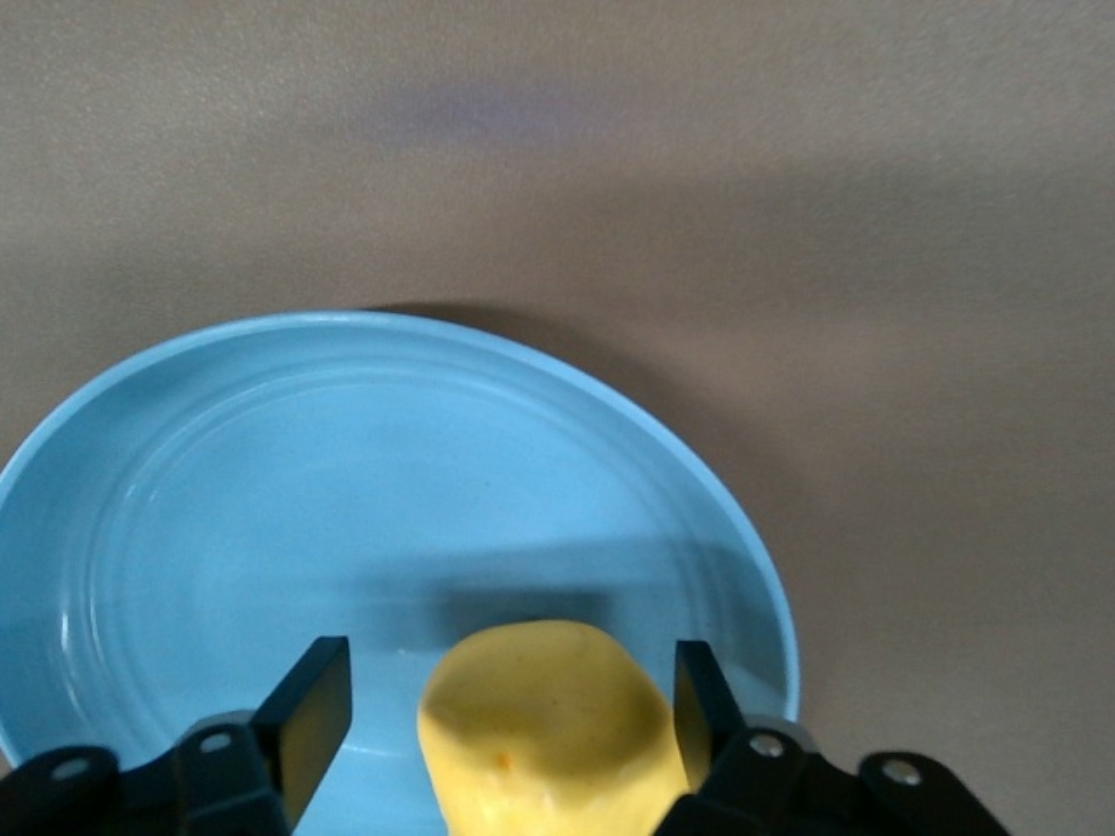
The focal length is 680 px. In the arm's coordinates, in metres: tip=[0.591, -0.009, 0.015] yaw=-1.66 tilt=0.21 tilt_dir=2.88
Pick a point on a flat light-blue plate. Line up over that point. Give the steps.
Flat light-blue plate: pixel (244, 507)
Going straight down, the gripper lands at: (517, 666)
Error right in the picture ≈ -0.070 m
Error up in the picture ≈ 0.034 m
Picture right, in the arm's axes = (cos(yaw), sin(yaw)) = (cos(-1.66), sin(-1.66)) = (-0.089, -0.996)
Picture up, in the arm's axes = (-sin(yaw), cos(yaw)) = (0.996, -0.089)
Move = error right · picture right + error up · picture up = -0.070 · (-0.089, -0.996) + 0.034 · (0.996, -0.089) = (0.040, 0.067) m
Target = tip + move = (0.591, -0.009) + (0.040, 0.067) = (0.631, 0.058) m
Length of the move = √(0.040² + 0.067²) = 0.078 m
Lined up already (within 0.02 m)? 0.078 ≥ 0.02, so no
